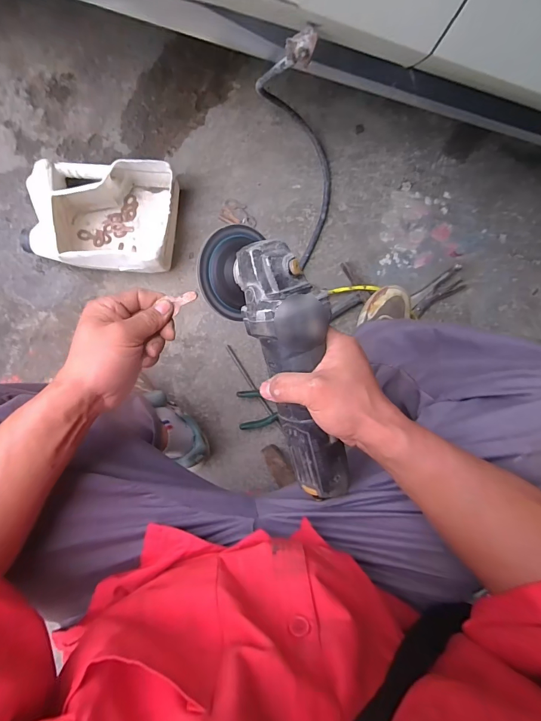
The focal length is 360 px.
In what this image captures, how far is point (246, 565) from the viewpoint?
31.6 centimetres

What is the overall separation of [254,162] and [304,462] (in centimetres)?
67.2

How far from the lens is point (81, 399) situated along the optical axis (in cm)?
30.0

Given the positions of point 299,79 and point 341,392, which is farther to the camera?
point 299,79

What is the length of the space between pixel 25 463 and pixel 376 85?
2.249ft

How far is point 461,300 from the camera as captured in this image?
827mm

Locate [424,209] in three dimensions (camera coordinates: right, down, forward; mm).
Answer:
(340, -337, 806)

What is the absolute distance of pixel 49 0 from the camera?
0.69 meters

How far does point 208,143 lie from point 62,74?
0.33 m

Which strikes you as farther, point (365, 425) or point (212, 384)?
point (212, 384)

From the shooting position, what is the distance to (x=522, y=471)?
0.33m

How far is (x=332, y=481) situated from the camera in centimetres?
36.2

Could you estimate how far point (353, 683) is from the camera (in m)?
0.24

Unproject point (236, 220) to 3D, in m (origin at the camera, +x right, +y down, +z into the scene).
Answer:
(-0.075, -0.305, 0.767)

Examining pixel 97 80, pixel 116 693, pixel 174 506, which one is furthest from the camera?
pixel 97 80

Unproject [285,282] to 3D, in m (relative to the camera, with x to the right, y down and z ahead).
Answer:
(0.012, -0.069, 0.315)

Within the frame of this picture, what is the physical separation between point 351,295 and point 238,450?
411 mm

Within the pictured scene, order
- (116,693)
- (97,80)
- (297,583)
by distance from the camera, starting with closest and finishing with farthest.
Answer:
(116,693), (297,583), (97,80)

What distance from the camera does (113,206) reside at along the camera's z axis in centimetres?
74.7

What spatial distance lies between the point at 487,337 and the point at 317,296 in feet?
0.88

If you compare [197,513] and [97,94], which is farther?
[97,94]

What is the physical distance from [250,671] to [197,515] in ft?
0.63

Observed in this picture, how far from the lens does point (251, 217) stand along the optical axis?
2.519 feet
